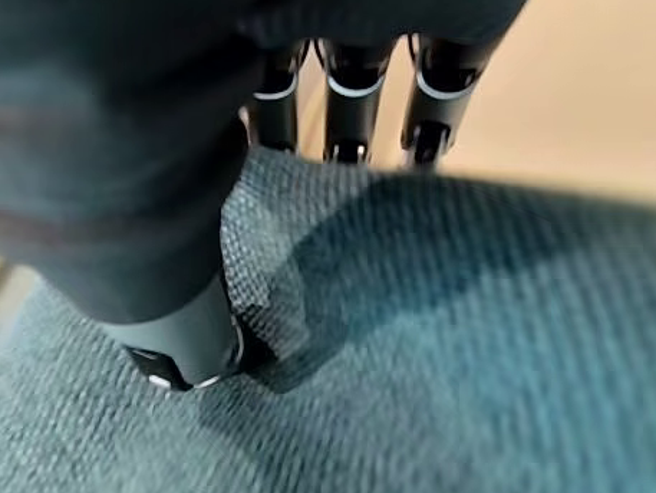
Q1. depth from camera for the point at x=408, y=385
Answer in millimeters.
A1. I'd say 83 millimeters.

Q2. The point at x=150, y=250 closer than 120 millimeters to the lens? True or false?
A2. True

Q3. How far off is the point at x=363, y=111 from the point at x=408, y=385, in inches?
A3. ~3.5 inches

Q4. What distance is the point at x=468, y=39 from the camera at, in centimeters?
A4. Around 9.0 centimeters.

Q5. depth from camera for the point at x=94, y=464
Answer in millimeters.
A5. Looks like 93 millimeters.

